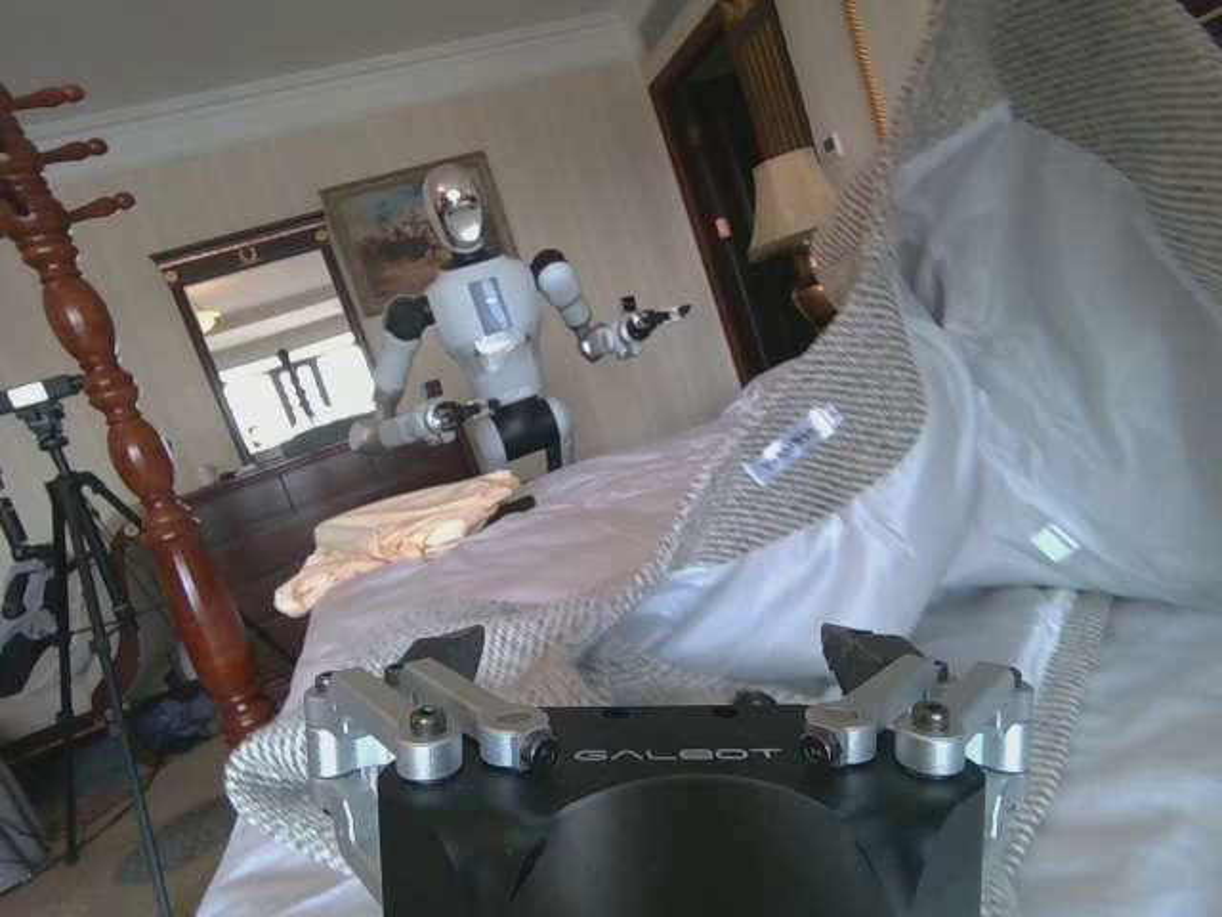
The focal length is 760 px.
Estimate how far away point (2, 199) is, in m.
1.100
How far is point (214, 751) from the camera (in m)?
2.635
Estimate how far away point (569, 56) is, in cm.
379.1
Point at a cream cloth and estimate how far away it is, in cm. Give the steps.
Position in the image: (422, 524)
Edge pixels: (295, 576), (515, 478)
Size in the image = sqrt((515 - 295)**2 + (576 - 478)**2) = 241 px
True size ~ 46.1 cm
Distance from the camera = focal length * true size / size in the image = 760 * 46.1 / 241 = 145.4 cm
